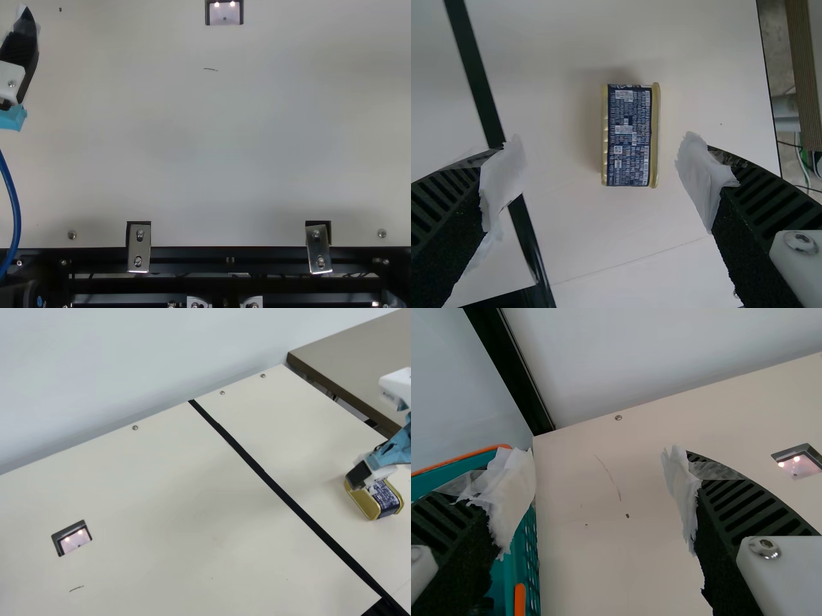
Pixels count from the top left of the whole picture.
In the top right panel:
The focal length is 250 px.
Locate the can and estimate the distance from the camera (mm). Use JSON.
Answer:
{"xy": [629, 135], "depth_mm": 216}

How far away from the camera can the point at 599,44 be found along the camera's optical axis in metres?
0.26

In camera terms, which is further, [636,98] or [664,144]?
[664,144]

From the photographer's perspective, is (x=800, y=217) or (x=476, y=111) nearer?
(x=800, y=217)

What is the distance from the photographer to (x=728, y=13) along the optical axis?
0.914 feet

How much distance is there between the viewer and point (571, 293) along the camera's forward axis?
0.29m

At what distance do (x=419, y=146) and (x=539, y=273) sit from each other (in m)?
0.18

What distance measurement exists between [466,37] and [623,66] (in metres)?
0.15

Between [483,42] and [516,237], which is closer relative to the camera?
[483,42]

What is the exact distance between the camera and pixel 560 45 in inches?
9.97

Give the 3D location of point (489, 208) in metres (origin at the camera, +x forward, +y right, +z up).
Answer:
(0.085, -0.043, -0.018)

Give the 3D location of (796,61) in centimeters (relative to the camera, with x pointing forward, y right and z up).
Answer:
(33.6, 24.2, 12.5)

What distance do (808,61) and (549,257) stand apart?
0.40 m

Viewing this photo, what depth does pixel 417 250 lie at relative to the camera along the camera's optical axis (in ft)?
0.20

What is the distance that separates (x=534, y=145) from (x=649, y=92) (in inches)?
5.13

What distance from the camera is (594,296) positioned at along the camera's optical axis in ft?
0.97

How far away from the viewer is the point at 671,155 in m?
0.29

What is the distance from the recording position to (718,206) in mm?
83
